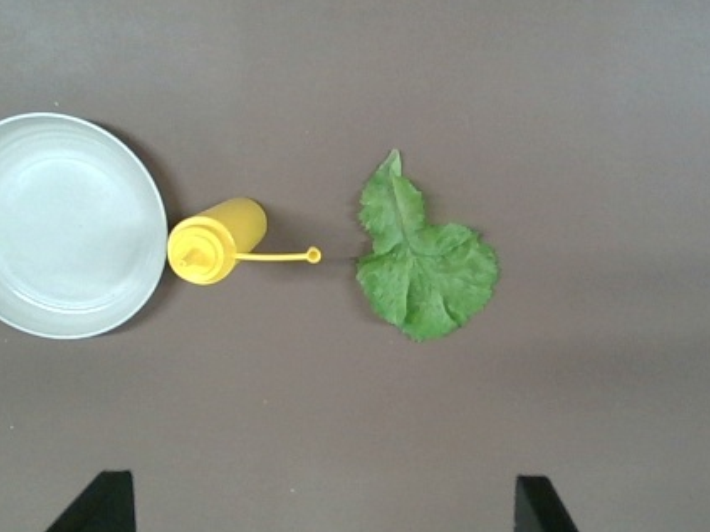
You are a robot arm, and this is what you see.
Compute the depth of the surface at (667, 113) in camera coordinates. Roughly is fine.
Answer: 55 centimeters
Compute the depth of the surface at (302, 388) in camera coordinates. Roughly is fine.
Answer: 62 centimeters
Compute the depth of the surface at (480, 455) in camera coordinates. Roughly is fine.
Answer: 63 centimeters
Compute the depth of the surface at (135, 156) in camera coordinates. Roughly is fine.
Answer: 55 centimeters
